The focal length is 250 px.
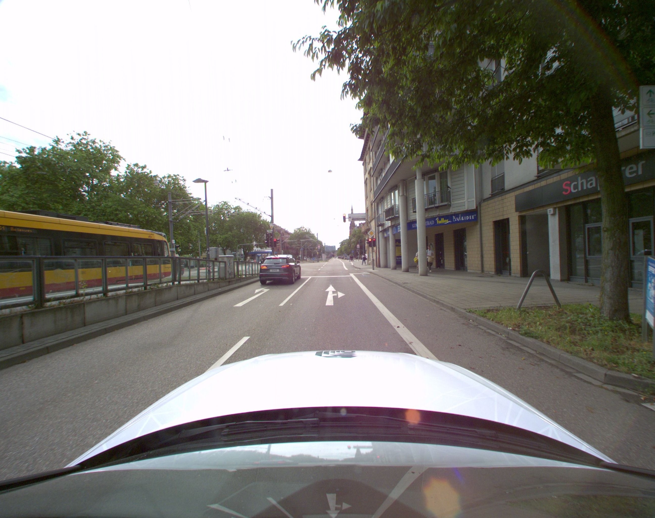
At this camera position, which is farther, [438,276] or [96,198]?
[96,198]

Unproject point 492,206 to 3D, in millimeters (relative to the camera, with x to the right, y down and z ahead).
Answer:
(8945, -2821, 13630)

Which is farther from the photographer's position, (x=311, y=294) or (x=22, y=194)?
(x=22, y=194)

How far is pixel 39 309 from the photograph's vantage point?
4.42 metres

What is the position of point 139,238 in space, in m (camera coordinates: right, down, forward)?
(-11.15, -1.09, 14.19)

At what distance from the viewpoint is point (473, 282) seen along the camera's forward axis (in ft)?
35.8

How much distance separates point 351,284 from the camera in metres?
12.8

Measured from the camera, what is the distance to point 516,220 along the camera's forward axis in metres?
12.0

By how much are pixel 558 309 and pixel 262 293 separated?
9350 millimetres

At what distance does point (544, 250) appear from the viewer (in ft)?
38.6

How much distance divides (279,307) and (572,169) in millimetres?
7339

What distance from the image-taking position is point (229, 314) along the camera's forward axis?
6.71m

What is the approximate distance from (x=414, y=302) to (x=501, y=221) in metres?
9.73

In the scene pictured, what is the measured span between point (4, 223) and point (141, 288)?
626 cm

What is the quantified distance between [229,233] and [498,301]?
270 ft

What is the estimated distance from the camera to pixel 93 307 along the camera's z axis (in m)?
5.30

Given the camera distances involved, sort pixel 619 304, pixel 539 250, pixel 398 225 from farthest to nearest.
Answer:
1. pixel 398 225
2. pixel 539 250
3. pixel 619 304

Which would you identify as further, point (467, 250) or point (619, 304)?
point (467, 250)

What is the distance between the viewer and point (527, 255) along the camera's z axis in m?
11.8

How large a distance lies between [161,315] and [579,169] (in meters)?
9.82

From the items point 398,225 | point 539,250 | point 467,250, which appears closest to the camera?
point 539,250

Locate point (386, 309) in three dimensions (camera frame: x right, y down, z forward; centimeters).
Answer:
(153, 144, 684)

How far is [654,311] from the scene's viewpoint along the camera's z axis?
293 centimetres
